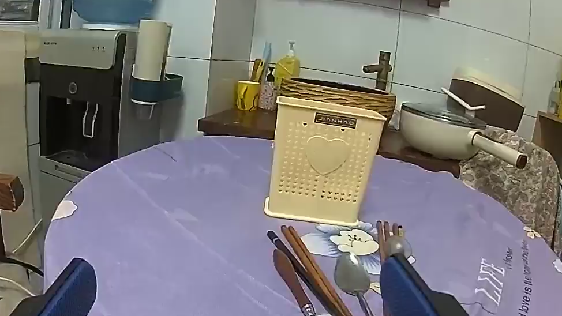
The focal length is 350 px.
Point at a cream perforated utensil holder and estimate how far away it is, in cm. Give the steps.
Location: (325, 151)
Edges: (273, 156), (370, 169)
Span in the image = √((370 - 273)² + (169 - 156)²) = 98 px
Real span ≈ 12.9 cm
Depth = focal length × real span / span in the image = 350 × 12.9 / 98 = 46.1 cm
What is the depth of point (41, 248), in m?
1.117
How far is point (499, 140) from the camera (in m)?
0.817
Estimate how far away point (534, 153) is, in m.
0.771
